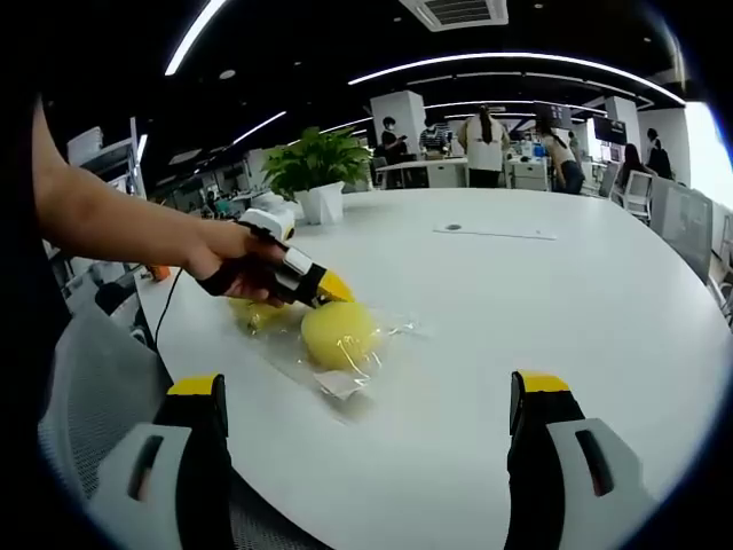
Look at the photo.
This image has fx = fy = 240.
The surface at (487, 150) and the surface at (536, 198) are 181.1 cm apart.
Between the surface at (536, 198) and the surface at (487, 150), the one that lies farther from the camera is the surface at (487, 150).
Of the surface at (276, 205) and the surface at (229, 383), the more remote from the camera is the surface at (276, 205).
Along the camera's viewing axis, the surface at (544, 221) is 49.7 cm out.
